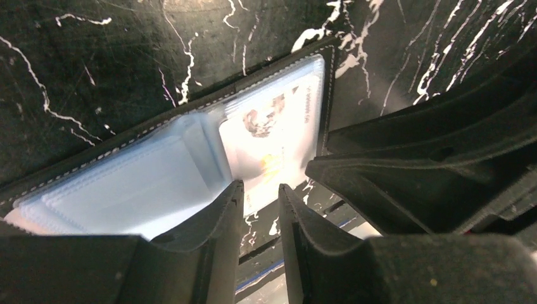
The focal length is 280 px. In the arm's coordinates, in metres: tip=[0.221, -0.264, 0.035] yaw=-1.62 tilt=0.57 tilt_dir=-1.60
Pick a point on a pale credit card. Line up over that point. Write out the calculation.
Pale credit card: at (275, 136)
Going straight down, the gripper lands at: (244, 168)
Error right in the picture ~ 0.021 m
Error up in the picture ~ 0.014 m
Picture right, in the arm's axes = (cos(yaw), sin(yaw)) = (cos(-1.62), sin(-1.62)) = (-0.049, -0.999)
Picture up, in the arm's axes = (-sin(yaw), cos(yaw)) = (0.999, -0.049)
Move = error right * picture right + error up * picture up = 0.021 * (-0.049, -0.999) + 0.014 * (0.999, -0.049) = (0.013, -0.022) m
Goal = tip + move = (0.221, -0.264) + (0.013, -0.022) = (0.234, -0.286) m
Length of the move = sqrt(0.013**2 + (-0.022)**2) = 0.026 m
Lined up to begin with (within 0.02 m)? 0.026 >= 0.02, so no
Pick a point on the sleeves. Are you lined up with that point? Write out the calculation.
Sleeves: at (145, 183)
Going straight down, the gripper lands at: (244, 168)
Error right in the picture ~ -0.050 m
Error up in the picture ~ 0.024 m (measured in the arm's xy plane; from this camera angle, the point appears below the landing spot)
Picture right, in the arm's axes = (cos(yaw), sin(yaw)) = (cos(-1.62), sin(-1.62)) = (-0.049, -0.999)
Picture up, in the arm's axes = (-sin(yaw), cos(yaw)) = (0.999, -0.049)
Move = error right * picture right + error up * picture up = -0.050 * (-0.049, -0.999) + 0.024 * (0.999, -0.049) = (0.026, 0.049) m
Goal = tip + move = (0.221, -0.264) + (0.026, 0.049) = (0.247, -0.215) m
Length of the move = sqrt(0.026**2 + 0.049**2) = 0.055 m
Lined up (within 0.02 m)? 0.055 >= 0.02, so no
